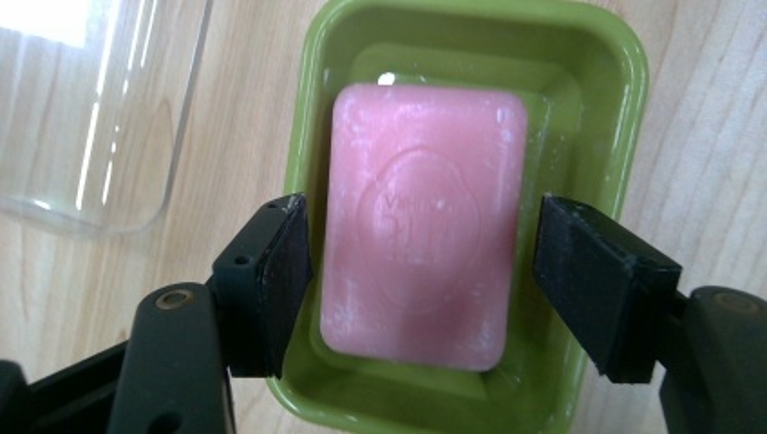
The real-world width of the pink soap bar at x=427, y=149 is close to 4.3 cm.
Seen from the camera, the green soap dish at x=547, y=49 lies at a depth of 11.0 cm.
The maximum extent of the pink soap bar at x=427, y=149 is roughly 6.3 cm.
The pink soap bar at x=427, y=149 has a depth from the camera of 8.6 cm.
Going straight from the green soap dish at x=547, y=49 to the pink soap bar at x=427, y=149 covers 5.5 cm.
